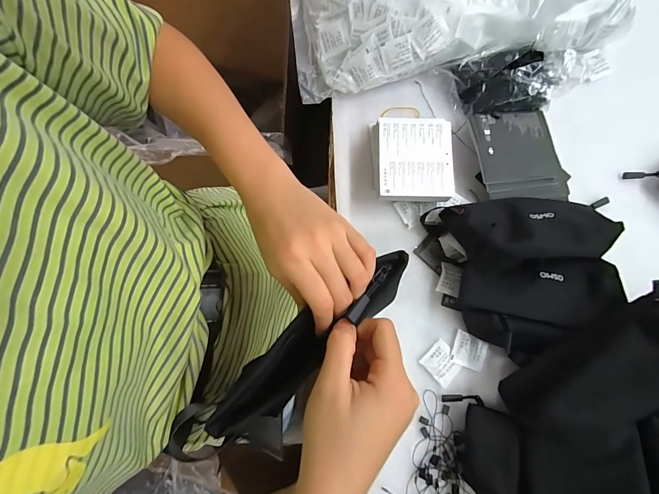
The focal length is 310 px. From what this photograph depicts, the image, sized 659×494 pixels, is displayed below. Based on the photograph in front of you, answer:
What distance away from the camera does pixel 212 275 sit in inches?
12.32

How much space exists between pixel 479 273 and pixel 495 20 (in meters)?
0.332

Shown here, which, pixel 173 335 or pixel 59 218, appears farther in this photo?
pixel 173 335

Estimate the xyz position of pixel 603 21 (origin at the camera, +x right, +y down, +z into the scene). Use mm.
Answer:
(383, -315, 435)

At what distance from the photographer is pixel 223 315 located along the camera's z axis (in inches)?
12.37

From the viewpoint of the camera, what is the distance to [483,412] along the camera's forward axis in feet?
1.135

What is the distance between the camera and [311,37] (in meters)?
0.450

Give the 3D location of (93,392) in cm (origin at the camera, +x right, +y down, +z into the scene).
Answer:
(-15.6, 9.6, 20.5)

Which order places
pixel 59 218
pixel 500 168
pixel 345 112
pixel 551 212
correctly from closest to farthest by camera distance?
pixel 59 218 → pixel 551 212 → pixel 500 168 → pixel 345 112

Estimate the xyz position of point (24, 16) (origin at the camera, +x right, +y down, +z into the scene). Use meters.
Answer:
(-0.185, -0.140, 0.189)

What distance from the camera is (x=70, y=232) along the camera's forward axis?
0.191 m

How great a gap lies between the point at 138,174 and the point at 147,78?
8.8 cm

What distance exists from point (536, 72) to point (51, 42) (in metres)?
0.503

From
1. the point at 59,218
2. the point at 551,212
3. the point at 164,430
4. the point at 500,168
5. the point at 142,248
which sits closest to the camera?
the point at 59,218

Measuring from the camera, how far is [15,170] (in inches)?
6.56

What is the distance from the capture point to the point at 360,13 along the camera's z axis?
1.345ft

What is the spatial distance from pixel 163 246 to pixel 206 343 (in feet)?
0.368

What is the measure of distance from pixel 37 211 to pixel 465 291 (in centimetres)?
38.0

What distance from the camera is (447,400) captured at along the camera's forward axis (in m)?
0.368

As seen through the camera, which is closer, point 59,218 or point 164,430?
point 59,218

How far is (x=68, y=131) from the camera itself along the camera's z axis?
0.698 feet

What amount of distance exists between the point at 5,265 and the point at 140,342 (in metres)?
0.100

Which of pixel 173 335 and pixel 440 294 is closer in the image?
pixel 173 335
